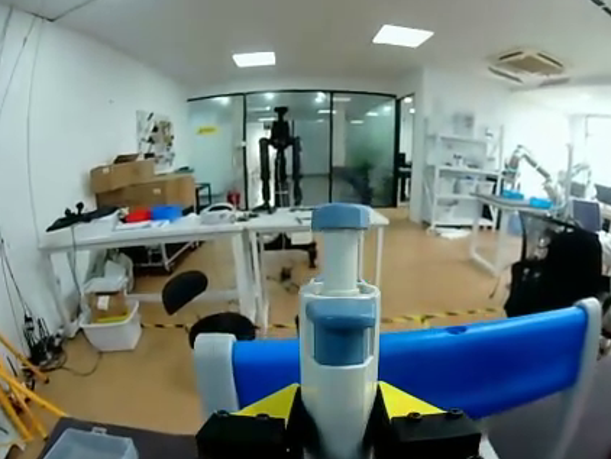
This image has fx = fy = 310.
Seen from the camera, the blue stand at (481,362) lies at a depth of 6.1 in.
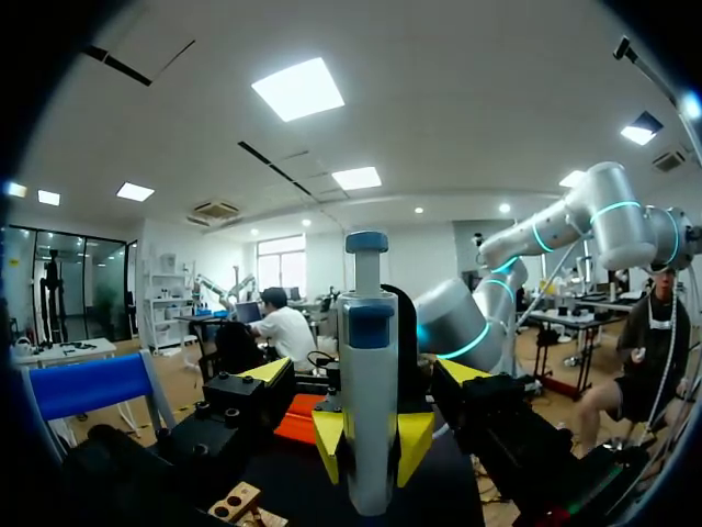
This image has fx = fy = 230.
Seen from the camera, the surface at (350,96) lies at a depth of 59.3 in.
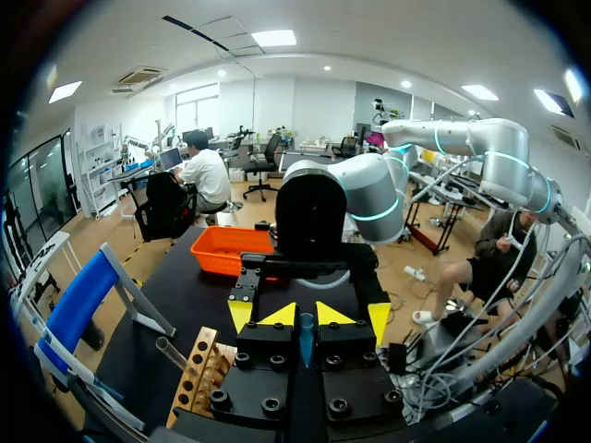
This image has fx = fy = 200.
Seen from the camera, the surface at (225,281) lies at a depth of 21.7 in.
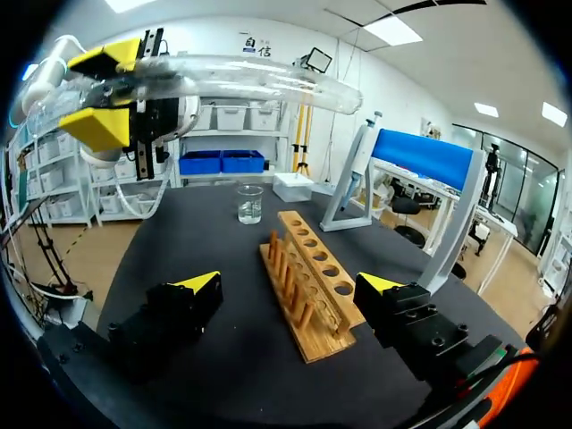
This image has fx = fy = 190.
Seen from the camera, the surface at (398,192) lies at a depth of 116.1 in.
